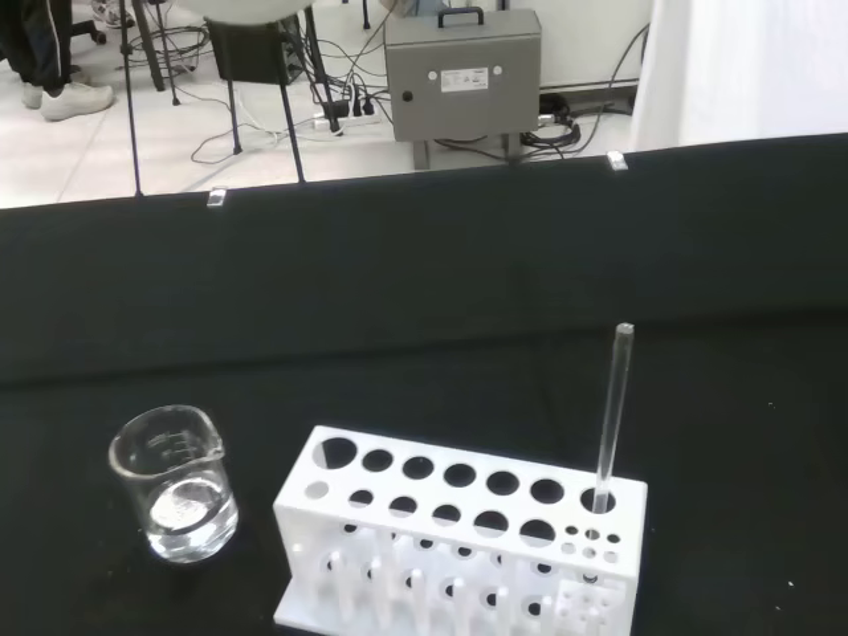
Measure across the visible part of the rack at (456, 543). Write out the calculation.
True size ≈ 22.9 cm
Opposite edges: (277, 522), (638, 582)
Size in pixels = √((638 - 277)² + (582 - 522)²) = 366 px
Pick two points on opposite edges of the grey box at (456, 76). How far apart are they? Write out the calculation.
True size ≈ 43.8 cm
Opposite edges: (388, 81), (539, 71)
Size in pixels = √((539 - 388)² + (81 - 71)²) = 151 px
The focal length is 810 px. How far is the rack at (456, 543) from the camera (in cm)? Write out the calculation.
Distance = focal length · true size / size in pixels = 810 · 22.9 / 366 = 50.7 cm
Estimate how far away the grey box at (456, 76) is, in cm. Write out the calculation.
Distance = focal length · true size / size in pixels = 810 · 43.8 / 151 = 235.0 cm
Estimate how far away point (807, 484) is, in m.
0.614
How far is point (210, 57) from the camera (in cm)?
337.3
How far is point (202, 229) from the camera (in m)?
0.951
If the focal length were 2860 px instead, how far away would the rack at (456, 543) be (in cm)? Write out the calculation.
Distance = focal length · true size / size in pixels = 2860 · 22.9 / 366 = 178.9 cm
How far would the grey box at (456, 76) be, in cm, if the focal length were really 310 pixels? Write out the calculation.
Distance = focal length · true size / size in pixels = 310 · 43.8 / 151 = 89.9 cm
